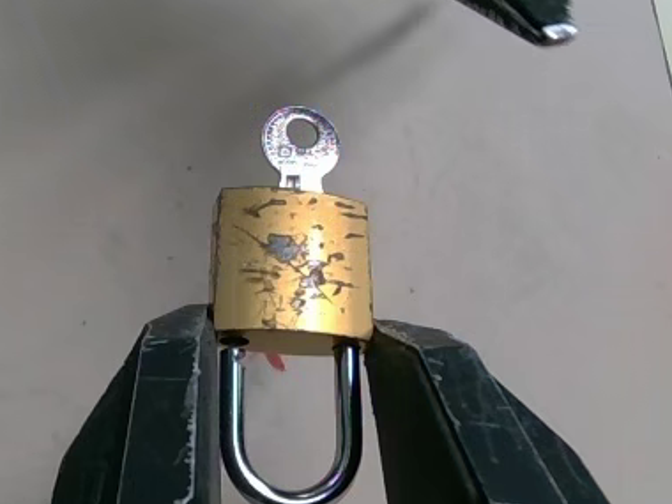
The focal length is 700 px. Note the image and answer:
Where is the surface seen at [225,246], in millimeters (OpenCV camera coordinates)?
(-17, -1, 105)

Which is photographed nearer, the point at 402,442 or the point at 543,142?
the point at 402,442

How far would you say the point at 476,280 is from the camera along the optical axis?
0.232 meters

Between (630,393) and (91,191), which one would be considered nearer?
(91,191)

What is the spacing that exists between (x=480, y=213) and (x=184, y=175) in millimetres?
112

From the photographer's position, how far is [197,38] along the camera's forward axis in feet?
0.669

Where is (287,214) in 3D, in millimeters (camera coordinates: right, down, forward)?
(-7, -5, 103)

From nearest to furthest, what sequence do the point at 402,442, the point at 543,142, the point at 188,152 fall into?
the point at 402,442
the point at 188,152
the point at 543,142

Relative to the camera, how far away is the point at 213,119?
0.635ft

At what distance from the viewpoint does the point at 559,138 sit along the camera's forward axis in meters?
0.305

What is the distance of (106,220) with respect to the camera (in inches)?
6.29

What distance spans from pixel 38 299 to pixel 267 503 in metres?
0.073

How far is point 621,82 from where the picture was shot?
365 millimetres

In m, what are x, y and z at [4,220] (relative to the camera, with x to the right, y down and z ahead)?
(-0.071, -0.007, 0.145)

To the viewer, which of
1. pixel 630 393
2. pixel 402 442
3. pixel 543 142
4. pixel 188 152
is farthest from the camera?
pixel 543 142

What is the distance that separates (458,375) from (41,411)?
89 mm

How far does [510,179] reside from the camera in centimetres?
27.0

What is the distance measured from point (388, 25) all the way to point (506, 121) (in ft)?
0.197

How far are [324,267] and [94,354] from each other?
6.8 centimetres

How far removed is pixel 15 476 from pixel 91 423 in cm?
6.6

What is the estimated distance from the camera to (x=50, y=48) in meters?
0.171

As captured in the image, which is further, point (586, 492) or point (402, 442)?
point (402, 442)

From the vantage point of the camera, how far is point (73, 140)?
16.4 cm
